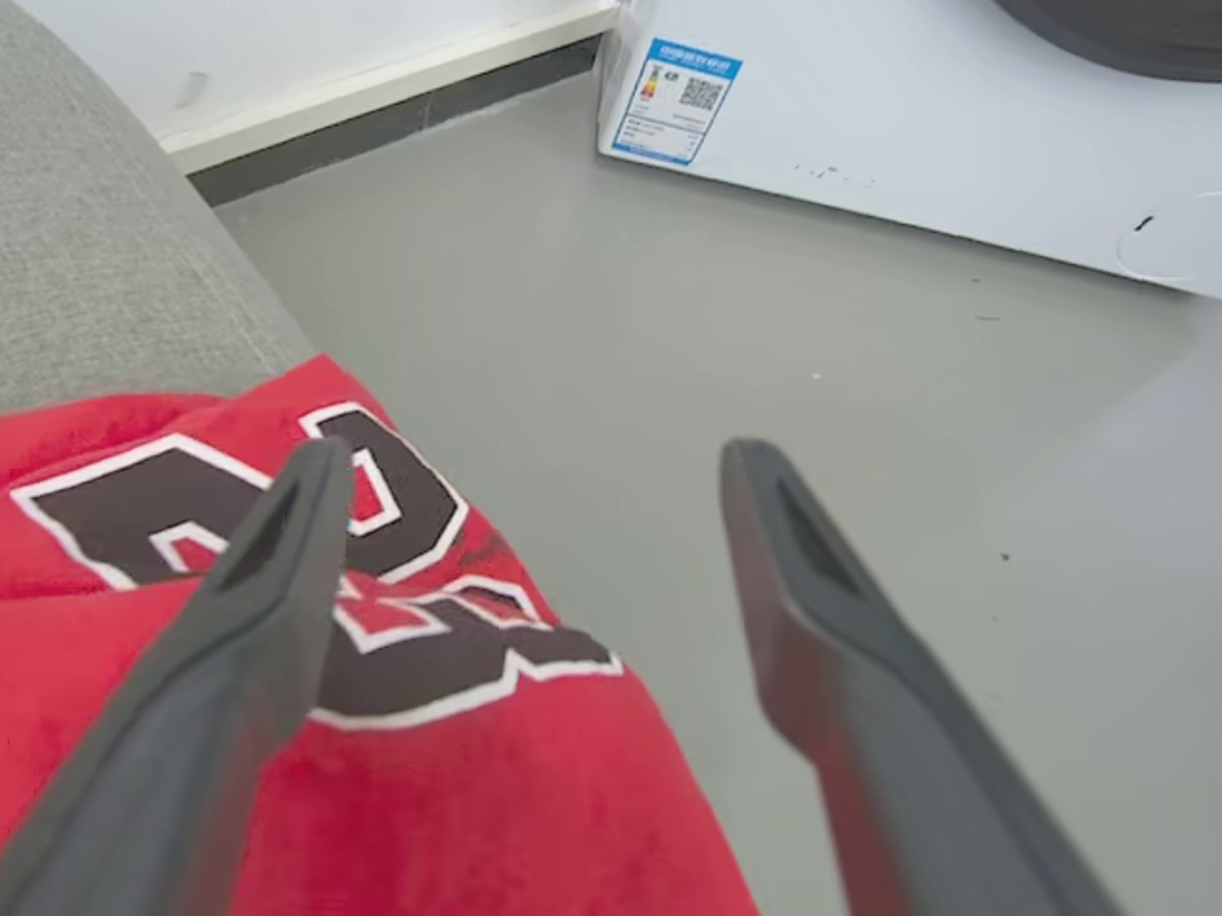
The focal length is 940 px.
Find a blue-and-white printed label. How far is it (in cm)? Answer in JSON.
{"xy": [687, 75], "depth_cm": 73.7}
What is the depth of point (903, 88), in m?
0.734
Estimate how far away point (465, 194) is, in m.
0.786
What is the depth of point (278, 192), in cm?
74.5
